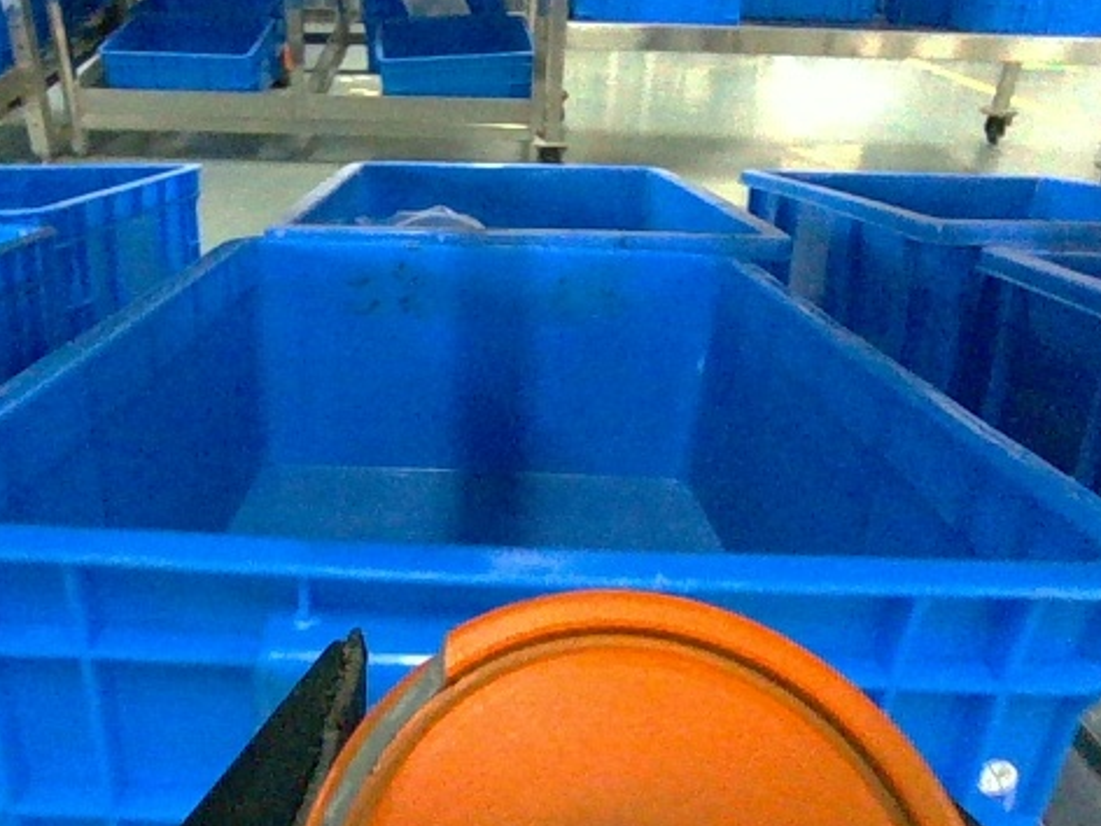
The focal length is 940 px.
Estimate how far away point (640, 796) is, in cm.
6.2
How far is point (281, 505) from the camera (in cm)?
59.2
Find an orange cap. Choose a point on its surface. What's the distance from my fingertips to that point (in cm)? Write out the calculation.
Where the fingertips would meet: at (535, 665), depth ≈ 10.1 cm
Orange cap: at (644, 810), depth ≈ 6.2 cm
Ahead = object depth - fingertip depth = 6.2 - 10.1 = -3.9 cm
Right of the fingertips ≈ 0.4 cm
Down from the fingertips ≈ 0.1 cm
Straight-line distance = √(ahead² + right² + down²) = √((-3.9)² + 0.4² + 0.1²) = 3.9 cm
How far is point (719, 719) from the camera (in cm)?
6.9
